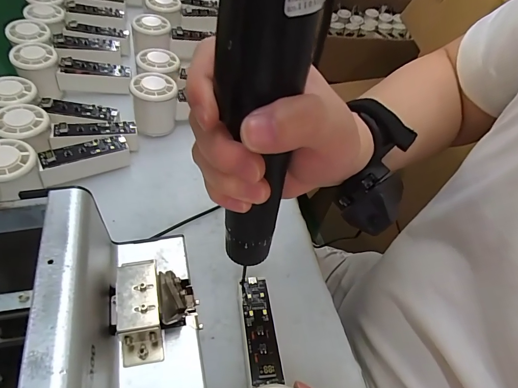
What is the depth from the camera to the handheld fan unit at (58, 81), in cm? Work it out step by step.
Opposite edges: (9, 58), (129, 91)
Real span across the line of sight ~ 17.7 cm
Span in the image = sqrt((129 - 9)**2 + (91 - 58)**2) = 124 px
Focal length ~ 330 px
Depth = focal length * real span / span in the image = 330 * 17.7 / 124 = 47.1 cm
